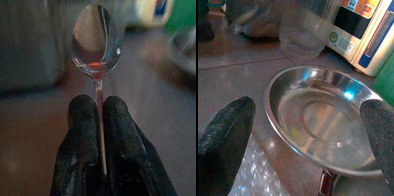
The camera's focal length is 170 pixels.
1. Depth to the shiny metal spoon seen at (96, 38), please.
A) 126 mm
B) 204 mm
A
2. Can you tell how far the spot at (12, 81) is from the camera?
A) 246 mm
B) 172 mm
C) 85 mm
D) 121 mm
B
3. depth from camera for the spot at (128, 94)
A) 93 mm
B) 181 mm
B
